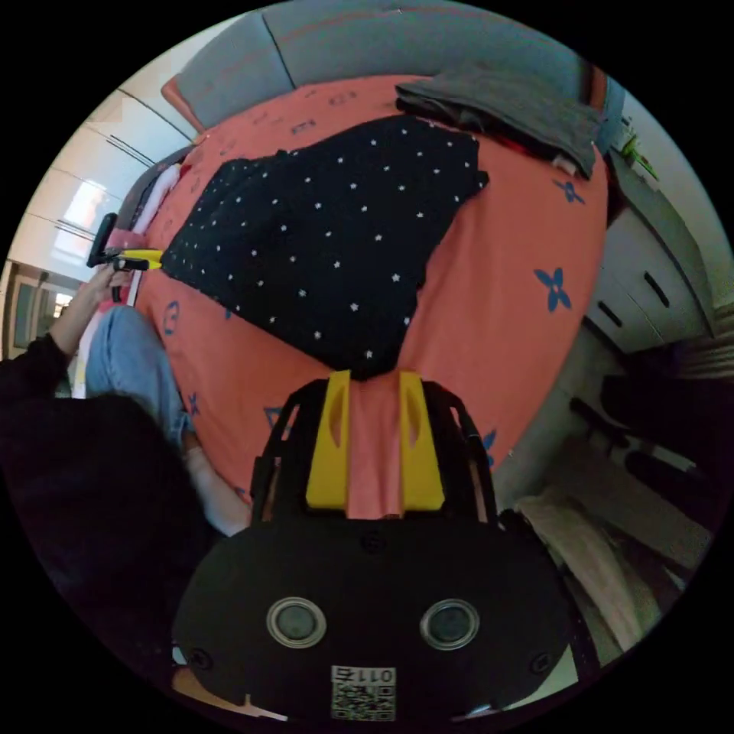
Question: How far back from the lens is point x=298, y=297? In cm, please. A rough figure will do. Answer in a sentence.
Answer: The estimated depth of point x=298, y=297 from the camera is 21 cm.

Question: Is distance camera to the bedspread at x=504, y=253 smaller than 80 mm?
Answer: no

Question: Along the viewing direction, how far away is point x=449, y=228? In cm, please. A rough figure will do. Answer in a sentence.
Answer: In this image, the depth of point x=449, y=228 is roughly 18 cm.

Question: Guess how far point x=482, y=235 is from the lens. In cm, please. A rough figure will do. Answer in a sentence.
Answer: Point x=482, y=235 sits 17 cm from the camera.

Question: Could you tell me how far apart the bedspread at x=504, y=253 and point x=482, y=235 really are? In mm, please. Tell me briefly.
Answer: Straight-line distance, the bedspread at x=504, y=253 to point x=482, y=235: 28 mm.

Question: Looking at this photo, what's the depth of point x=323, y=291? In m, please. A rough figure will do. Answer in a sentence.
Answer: The camera is separated from point x=323, y=291 by 0.20 m.

